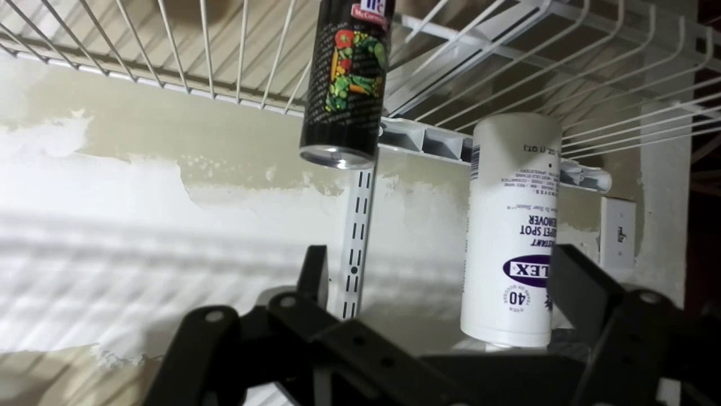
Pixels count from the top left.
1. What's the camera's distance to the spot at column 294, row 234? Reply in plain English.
From where the picture was taken, the spot at column 294, row 234 is about 19.1 inches away.
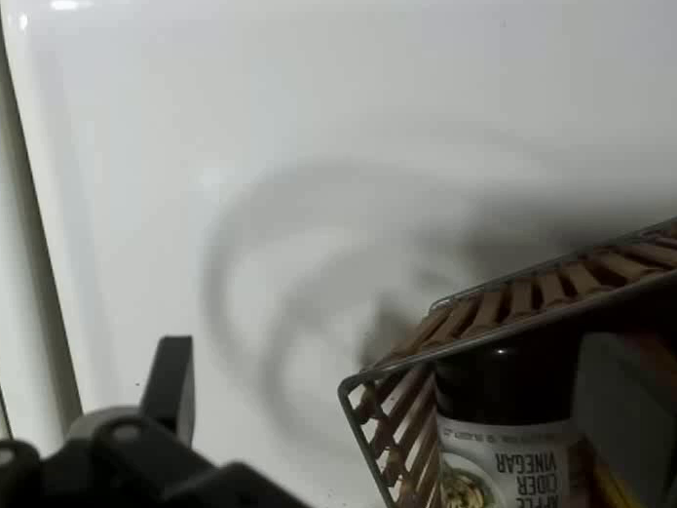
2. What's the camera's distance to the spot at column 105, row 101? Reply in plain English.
From where the picture was taken, the spot at column 105, row 101 is about 13.0 inches away.
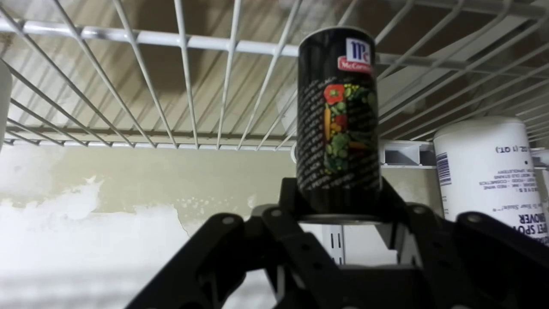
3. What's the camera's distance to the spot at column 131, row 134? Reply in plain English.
From where the picture was taken, the spot at column 131, row 134 is about 14.4 inches away.
